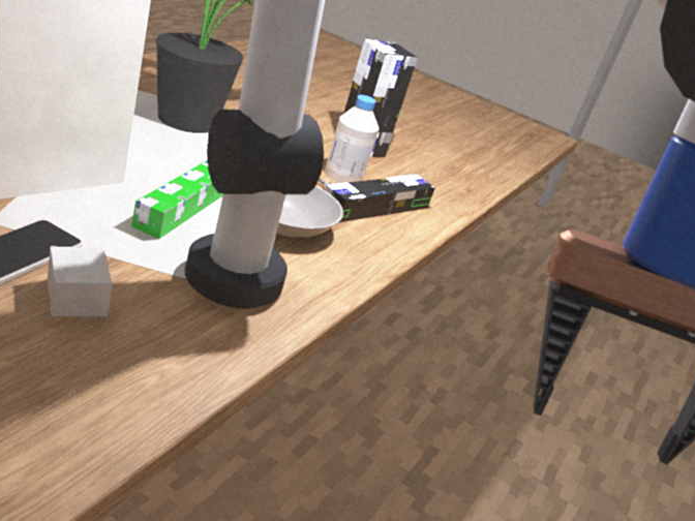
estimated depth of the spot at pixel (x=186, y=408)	749 mm
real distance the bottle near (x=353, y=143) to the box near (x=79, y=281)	589 mm
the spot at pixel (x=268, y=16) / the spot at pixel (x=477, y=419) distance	1844 mm
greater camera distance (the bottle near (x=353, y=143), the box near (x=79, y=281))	the bottle
